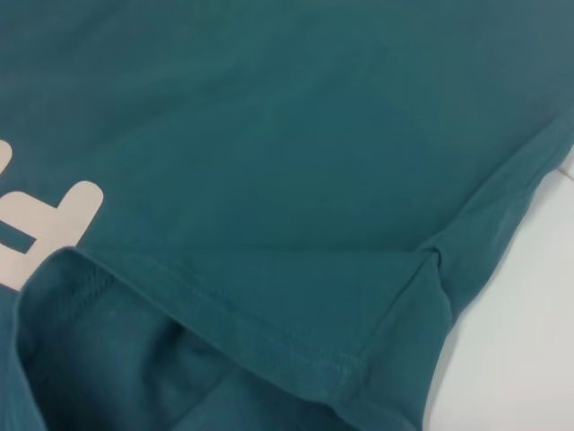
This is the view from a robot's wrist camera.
### How far from the camera would you say the shirt at pixel (x=270, y=135) is in meters?
0.242 m.

### How far does the surface at (x=462, y=354) lie from the point of view of this shot in meters?
0.230 m.

### How far into the scene is the surface at (x=265, y=91), counting from the camera in meters?
0.251 m.

### Depth-wise, which is further back, the surface at (x=150, y=61) or the surface at (x=74, y=329)?
The surface at (x=150, y=61).

### Give the depth of the surface at (x=388, y=118) relative to the camera. (Unit: meters)
0.266 m.

### Say the depth of the surface at (x=203, y=129). (Unit: meters)
0.233 m.

### Can you tell how far the surface at (x=169, y=42) is from the camera in meters?
0.245 m.

### how far apart the shirt at pixel (x=270, y=135) and the surface at (x=74, y=329)
(Unit: meters)
0.113 m.

